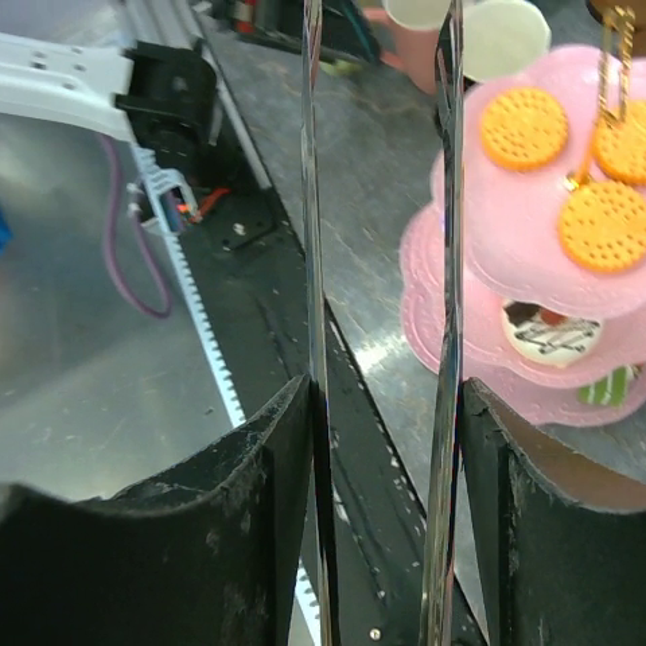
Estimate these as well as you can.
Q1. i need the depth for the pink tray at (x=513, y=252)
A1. 281mm

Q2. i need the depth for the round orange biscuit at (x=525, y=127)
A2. 286mm

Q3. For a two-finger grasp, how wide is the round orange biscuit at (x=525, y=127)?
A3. 47mm

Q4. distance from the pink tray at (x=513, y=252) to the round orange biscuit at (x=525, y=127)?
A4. 70mm

